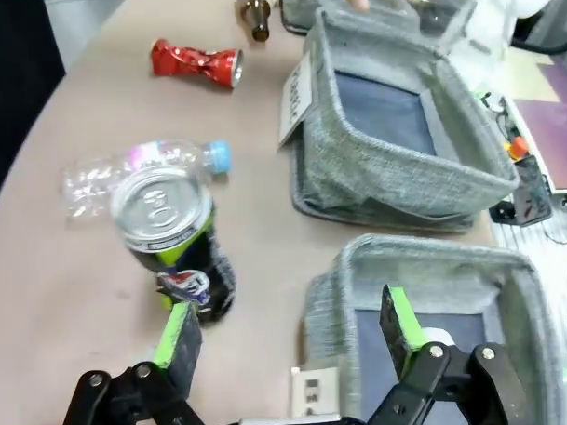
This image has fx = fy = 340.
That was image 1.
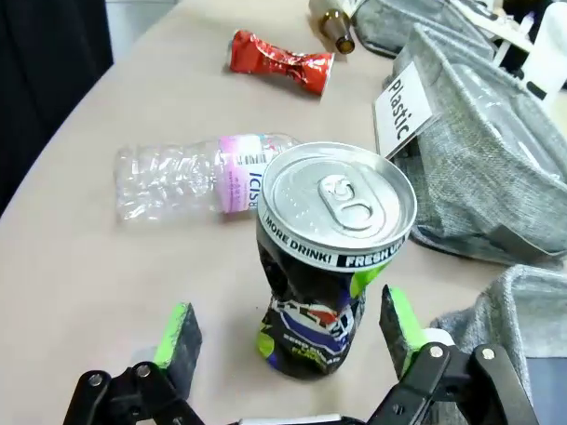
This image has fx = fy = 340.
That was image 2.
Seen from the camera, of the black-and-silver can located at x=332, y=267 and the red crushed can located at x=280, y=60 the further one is the red crushed can.
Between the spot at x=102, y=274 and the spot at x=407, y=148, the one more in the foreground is the spot at x=102, y=274.
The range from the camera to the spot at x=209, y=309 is 20.8 centimeters.
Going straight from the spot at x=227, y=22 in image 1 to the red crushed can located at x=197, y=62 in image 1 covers 18.9 centimeters.
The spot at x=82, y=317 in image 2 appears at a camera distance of 18.5 centimeters.
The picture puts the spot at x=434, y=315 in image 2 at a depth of 23.4 centimeters.
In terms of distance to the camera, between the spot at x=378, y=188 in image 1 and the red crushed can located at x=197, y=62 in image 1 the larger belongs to the red crushed can located at x=197, y=62 in image 1.
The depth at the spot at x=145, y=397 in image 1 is 8.0 centimeters.
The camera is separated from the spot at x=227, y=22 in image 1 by 52.2 centimeters.
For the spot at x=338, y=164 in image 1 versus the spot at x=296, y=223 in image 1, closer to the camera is the spot at x=338, y=164 in image 1.
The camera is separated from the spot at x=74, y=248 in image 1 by 27.8 centimeters.
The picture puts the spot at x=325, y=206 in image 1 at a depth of 32.8 centimeters.
